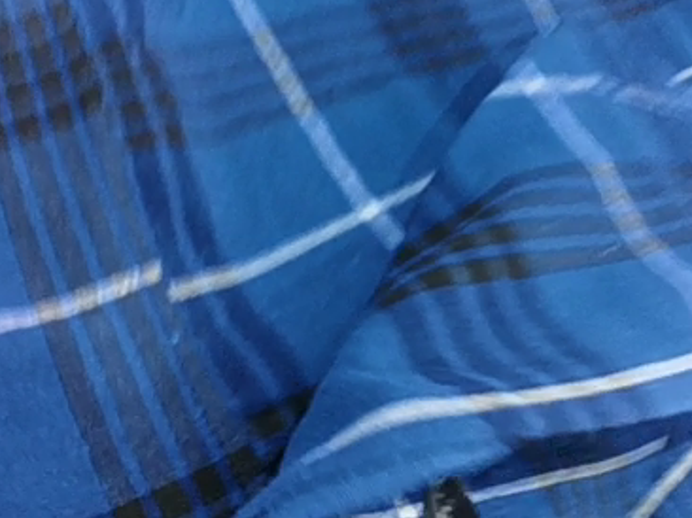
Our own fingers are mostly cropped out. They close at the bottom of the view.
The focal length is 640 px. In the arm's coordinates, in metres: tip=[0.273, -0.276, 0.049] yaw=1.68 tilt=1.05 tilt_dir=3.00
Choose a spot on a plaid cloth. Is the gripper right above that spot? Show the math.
Plaid cloth: pixel (295, 146)
Spot straight below the gripper: (313, 502)
Gap right in the image ≈ -0.007 m
Gap up in the image ≈ 0.095 m
Image right, in the arm's axes = (cos(yaw), sin(yaw)) = (cos(1.68), sin(1.68)) = (-0.109, 0.994)
Image up, in the arm's axes = (-sin(yaw), cos(yaw)) = (-0.994, -0.109)
Move = gap right × image right + gap up × image up = -0.007 × (-0.109, 0.994) + 0.095 × (-0.994, -0.109) = (-0.094, -0.017) m
New position = tip + move = (0.273, -0.276) + (-0.094, -0.017) = (0.179, -0.293) m
Length of the move = √((-0.094)² + (-0.017)²) = 0.096 m
Lined up (within 0.02 m)? 0.096 ≥ 0.02, so no
